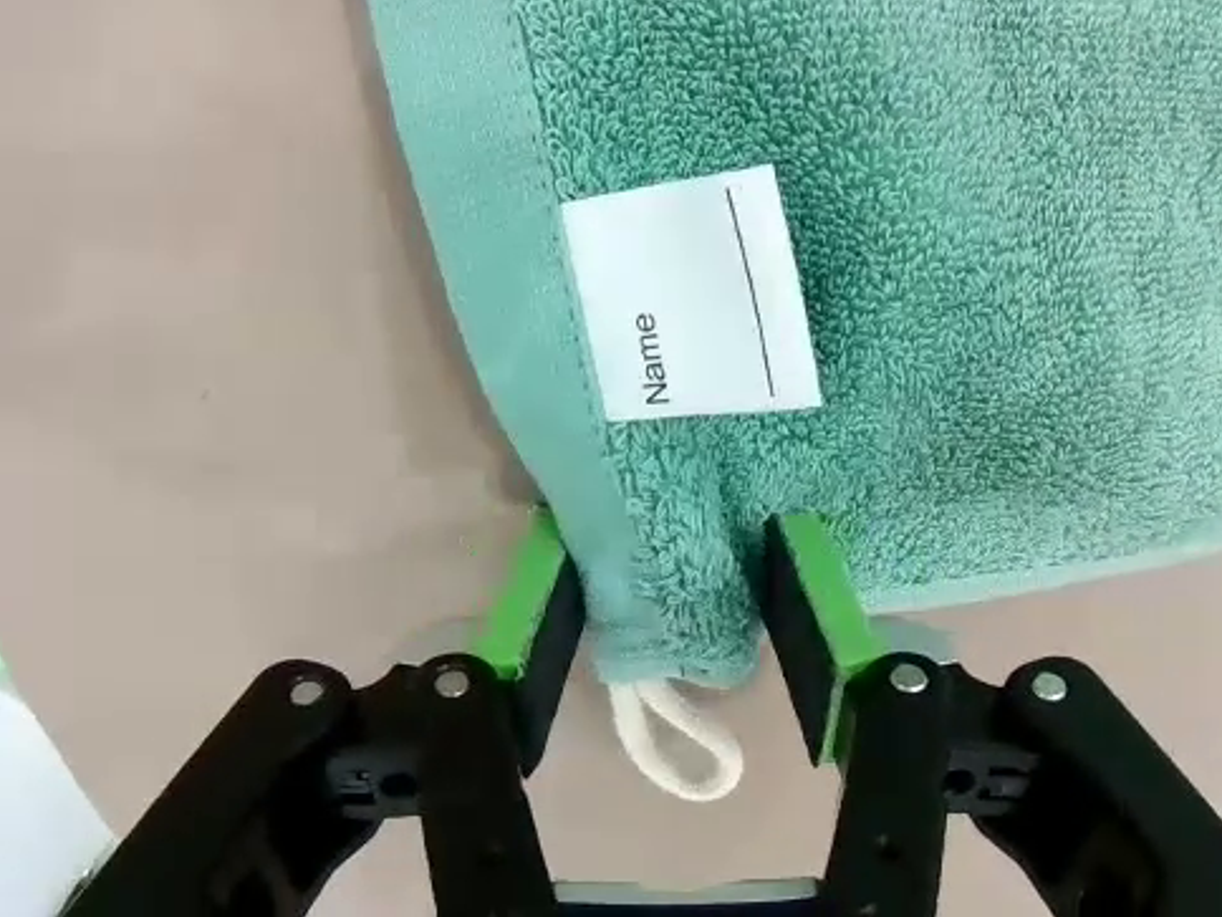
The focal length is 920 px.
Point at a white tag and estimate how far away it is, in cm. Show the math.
Pixel: (690, 296)
Endpoints: (668, 182), (712, 415)
Size in the image = √((712 − 668)² + (415 − 182)²) = 237 px
True size ≈ 3.4 cm
Distance from the camera = focal length × true size ÷ size in the image = 920 × 3.4 ÷ 237 = 13.2 cm
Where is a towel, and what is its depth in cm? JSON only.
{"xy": [968, 87], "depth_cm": 12.0}
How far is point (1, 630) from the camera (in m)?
0.16
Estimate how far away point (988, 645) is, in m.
0.17
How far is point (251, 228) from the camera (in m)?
0.13
